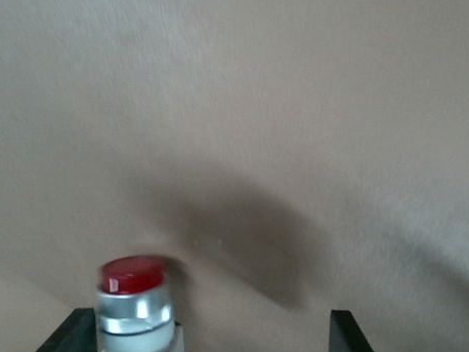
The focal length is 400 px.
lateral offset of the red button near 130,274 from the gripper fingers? Centering the tool tip on the red button near 130,274 calls for a sideways translation of 2.8 centimeters to the left.
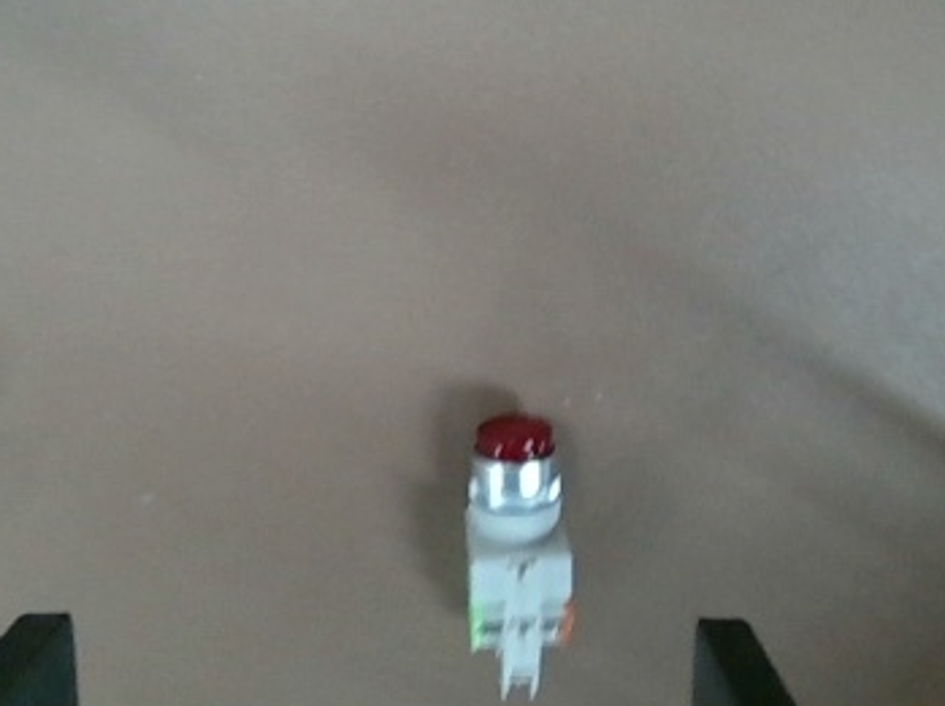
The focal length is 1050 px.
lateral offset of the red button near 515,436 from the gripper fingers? Centering the tool tip on the red button near 515,436 calls for a sideways translation of 3.0 centimeters to the right.
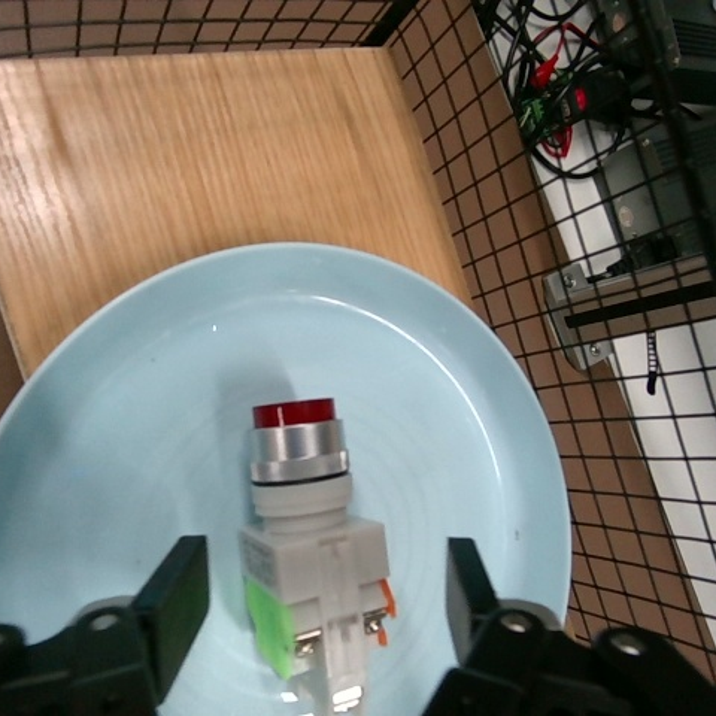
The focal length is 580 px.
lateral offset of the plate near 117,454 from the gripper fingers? Centering the tool tip on the plate near 117,454 calls for a sideways translation of 5.6 centimeters to the left.
